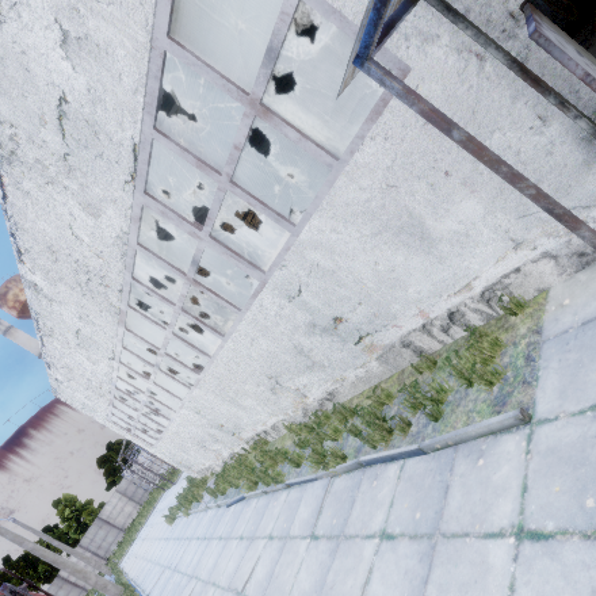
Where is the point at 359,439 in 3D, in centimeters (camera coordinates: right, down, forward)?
(94, 215, 644)

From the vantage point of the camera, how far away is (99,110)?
595cm

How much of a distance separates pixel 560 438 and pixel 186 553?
14.0m

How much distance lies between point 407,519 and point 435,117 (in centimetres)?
412

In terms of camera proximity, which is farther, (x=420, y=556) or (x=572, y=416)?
(x=420, y=556)

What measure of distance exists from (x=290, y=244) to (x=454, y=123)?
3.84m

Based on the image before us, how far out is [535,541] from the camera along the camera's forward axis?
3123 mm

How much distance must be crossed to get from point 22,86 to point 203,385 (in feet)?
25.1

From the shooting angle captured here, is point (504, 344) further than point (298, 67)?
No

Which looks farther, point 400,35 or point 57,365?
point 57,365

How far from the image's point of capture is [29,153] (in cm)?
735

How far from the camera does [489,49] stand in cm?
344

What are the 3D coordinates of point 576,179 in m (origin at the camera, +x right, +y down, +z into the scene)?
(2.58, -1.09, 3.95)

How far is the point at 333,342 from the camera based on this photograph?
7.55 meters

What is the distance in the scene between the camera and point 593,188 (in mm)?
3940

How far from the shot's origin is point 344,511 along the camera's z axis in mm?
6069

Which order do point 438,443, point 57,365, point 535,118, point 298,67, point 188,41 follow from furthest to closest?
point 298,67, point 57,365, point 188,41, point 438,443, point 535,118

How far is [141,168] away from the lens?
648 cm

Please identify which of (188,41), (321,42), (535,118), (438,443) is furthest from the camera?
(321,42)

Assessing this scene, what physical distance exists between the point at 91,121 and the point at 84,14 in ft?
4.78

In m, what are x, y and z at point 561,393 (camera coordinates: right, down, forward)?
(2.36, 0.86, 3.77)

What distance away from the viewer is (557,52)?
2.42 metres

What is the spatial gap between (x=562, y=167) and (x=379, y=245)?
2.18 meters
